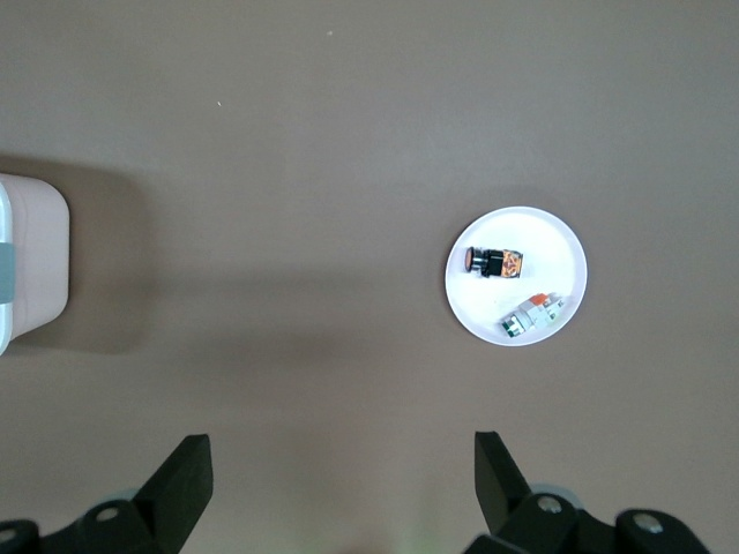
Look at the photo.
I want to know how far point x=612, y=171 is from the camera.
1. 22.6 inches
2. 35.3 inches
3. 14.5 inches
1

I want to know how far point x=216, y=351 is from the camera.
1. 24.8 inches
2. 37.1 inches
1

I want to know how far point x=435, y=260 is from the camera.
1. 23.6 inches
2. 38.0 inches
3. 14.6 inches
1

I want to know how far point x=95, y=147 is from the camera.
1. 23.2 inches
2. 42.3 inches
1

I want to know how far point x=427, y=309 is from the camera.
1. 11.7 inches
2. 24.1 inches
2

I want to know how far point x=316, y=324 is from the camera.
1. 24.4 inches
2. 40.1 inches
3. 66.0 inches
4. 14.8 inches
1

